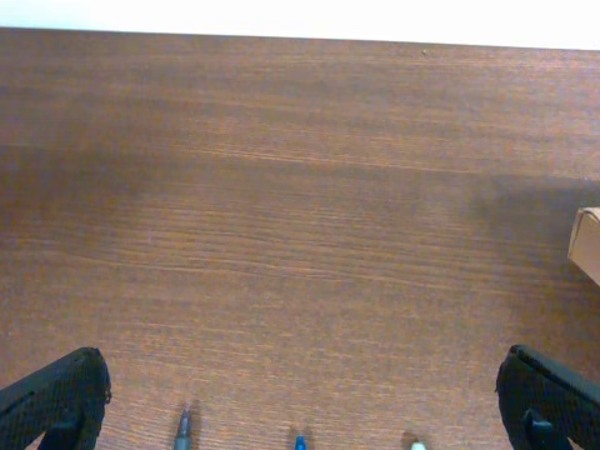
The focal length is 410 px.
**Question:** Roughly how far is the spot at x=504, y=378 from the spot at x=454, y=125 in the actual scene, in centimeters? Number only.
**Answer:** 31.7

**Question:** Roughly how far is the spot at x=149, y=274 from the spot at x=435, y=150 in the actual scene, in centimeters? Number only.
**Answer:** 26.6

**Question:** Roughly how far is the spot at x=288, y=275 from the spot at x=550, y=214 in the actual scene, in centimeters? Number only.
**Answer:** 22.3

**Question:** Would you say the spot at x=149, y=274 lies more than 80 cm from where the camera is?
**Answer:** no

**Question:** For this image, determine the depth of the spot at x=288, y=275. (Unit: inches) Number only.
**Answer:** 12.7

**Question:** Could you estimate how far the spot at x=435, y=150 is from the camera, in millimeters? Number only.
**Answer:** 359

